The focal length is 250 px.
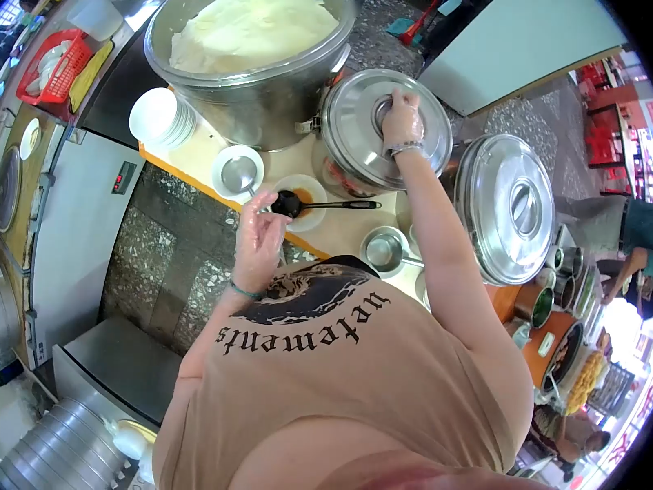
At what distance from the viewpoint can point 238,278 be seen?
0.327m

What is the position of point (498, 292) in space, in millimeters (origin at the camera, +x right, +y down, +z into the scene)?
(693, 184, 820)

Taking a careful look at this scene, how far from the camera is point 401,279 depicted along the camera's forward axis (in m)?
0.824

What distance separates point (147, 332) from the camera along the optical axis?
1292 mm

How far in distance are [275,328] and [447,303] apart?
0.211 meters

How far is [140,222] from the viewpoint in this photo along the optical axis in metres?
1.278

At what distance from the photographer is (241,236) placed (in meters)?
0.324

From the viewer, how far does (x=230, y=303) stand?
328 millimetres

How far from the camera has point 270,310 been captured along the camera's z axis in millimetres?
279

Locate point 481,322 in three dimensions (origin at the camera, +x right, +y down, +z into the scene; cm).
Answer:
(18.0, 8.6, 23.8)

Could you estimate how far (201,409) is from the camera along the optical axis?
0.177m

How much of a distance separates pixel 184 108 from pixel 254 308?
2.156 feet

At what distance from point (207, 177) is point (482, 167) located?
77.5 centimetres

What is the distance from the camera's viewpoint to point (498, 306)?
0.836 metres

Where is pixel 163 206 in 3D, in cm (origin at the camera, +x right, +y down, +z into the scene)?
(-99.2, -24.2, 129.6)

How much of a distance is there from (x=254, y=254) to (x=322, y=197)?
47.6 cm
